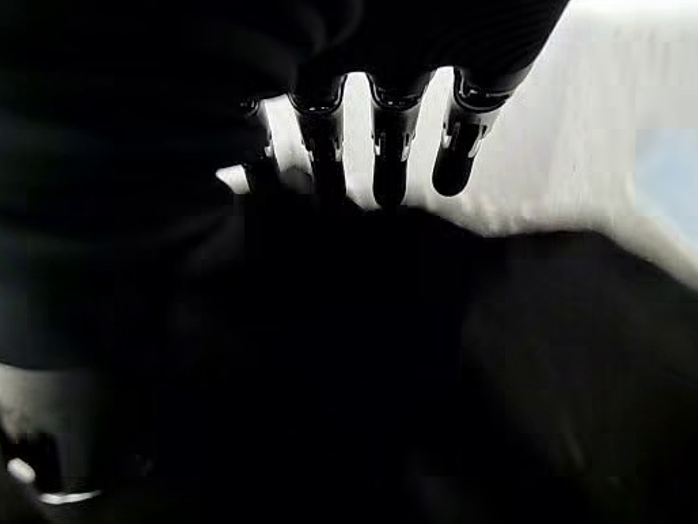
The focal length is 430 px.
For the point at (694, 350) versus the point at (459, 226), the deeper object is the point at (459, 226).
The depth of the point at (7, 270) is 49 mm.
Relative to the camera, the point at (101, 394) sits at a depth of 65 mm.
